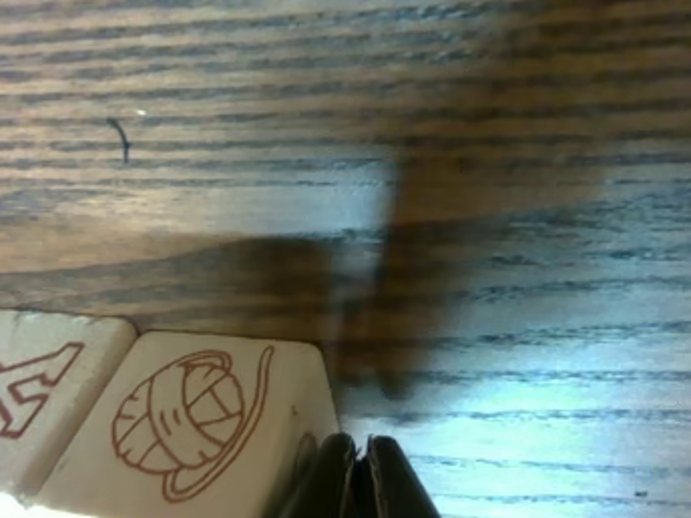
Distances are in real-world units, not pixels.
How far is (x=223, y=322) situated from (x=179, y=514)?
2.9 cm

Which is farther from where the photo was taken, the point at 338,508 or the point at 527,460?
the point at 527,460

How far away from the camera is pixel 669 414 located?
0.289ft

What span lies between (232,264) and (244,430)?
0.022m

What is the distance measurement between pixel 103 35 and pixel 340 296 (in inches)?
1.68

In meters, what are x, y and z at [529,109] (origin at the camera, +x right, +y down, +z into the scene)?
(0.019, -0.015, 0.065)

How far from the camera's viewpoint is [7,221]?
94mm

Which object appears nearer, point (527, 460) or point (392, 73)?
point (392, 73)

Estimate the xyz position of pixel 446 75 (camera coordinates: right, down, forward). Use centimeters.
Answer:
(1.0, -1.9, 6.5)

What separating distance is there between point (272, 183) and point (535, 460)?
6.0 centimetres

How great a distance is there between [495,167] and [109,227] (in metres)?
0.053

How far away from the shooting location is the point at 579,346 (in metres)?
0.084

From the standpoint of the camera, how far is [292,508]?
71 millimetres

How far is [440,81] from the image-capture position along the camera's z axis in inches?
2.57

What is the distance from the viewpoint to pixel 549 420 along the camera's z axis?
9.5cm

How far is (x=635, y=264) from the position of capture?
7.4 centimetres

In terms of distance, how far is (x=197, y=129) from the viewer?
0.076 metres

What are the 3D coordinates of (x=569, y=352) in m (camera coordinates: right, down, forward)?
(0.029, 0.012, 0.085)

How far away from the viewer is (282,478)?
0.081 m

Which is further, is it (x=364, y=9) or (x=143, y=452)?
(x=143, y=452)

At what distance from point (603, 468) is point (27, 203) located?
0.092 meters
